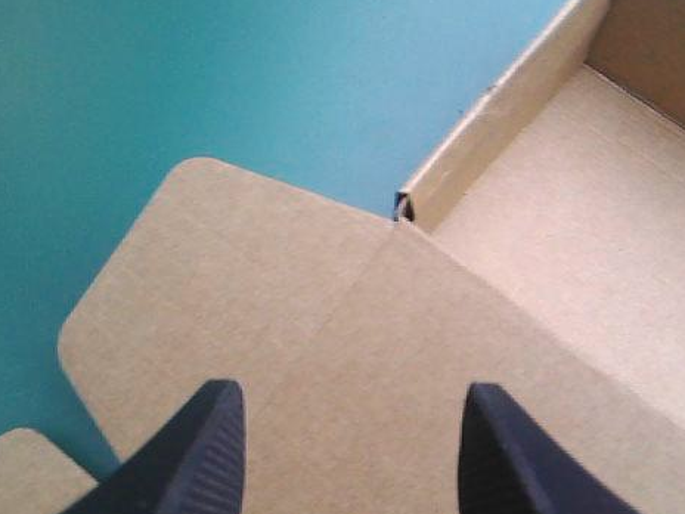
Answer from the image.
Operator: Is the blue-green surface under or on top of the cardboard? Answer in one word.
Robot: Under
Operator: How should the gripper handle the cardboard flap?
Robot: Pinch it gently by its edge so that it doesn't crease or tear.
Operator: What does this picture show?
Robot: An open brown cardboard box with its flap folded out, on a blue-green surface, with two dark gripper fingers in front.
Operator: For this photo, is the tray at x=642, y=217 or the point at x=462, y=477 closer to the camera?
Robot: The point at x=462, y=477
